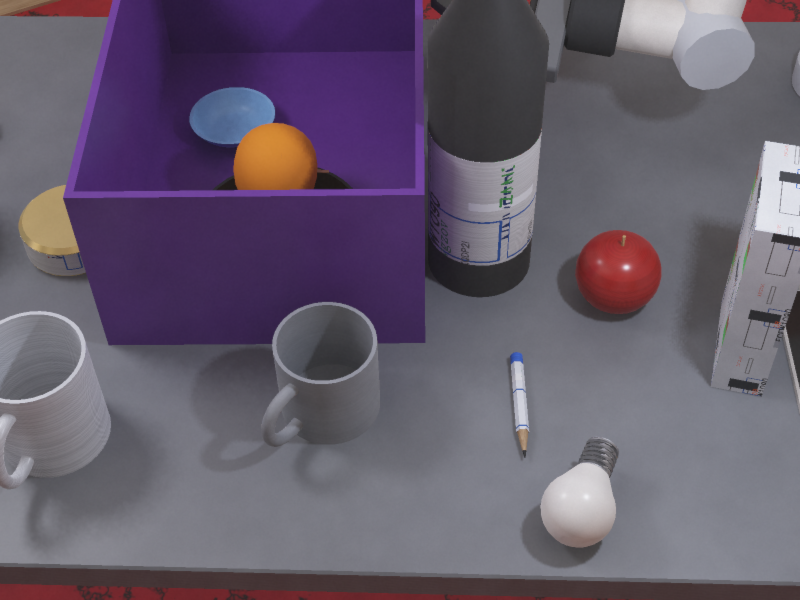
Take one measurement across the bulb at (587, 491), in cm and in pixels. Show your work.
True span ~ 4.7 cm
Endpoints: (546, 489), (612, 493)
Span in pixels = sqrt((612 - 546)**2 + (493 - 489)**2) = 66 px
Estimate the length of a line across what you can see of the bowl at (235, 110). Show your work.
True span ~ 7.3 cm
Endpoints: (199, 135), (261, 93)
Span in pixels = sqrt((261 - 199)**2 + (135 - 93)**2) = 75 px
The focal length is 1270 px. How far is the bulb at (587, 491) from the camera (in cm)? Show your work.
Distance from the camera = focal length * true span / span in pixels = 1270 * 4.7 / 66 = 90.4 cm
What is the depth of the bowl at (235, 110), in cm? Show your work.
Distance from the camera = focal length * true span / span in pixels = 1270 * 7.3 / 75 = 123.6 cm
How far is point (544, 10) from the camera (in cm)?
105.2
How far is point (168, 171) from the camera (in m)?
1.167
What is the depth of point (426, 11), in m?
2.383
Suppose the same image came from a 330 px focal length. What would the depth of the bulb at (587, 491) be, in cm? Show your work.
Distance from the camera = focal length * true span / span in pixels = 330 * 4.7 / 66 = 23.5 cm
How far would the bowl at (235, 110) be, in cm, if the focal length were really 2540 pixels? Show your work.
Distance from the camera = focal length * true span / span in pixels = 2540 * 7.3 / 75 = 247.2 cm
